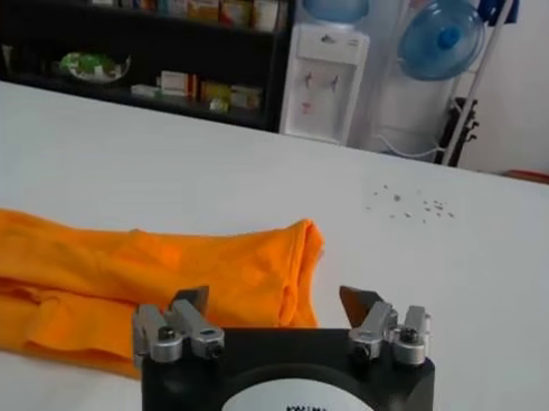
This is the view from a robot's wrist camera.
- How far away from the viewer does the shirt @ [110, 274] sit (centimetres)?
= 29.5
- What's the camera's distance to the surface at [144, 54] (centimetres)?
= 192.0
- Q: distance between the surface at [291, 75] and the shirt @ [110, 274] (centimetres)?
= 135.4
- Is the gap between the camera and the surface at [291, 75] smaller than 60 cm? (yes/no)
= No
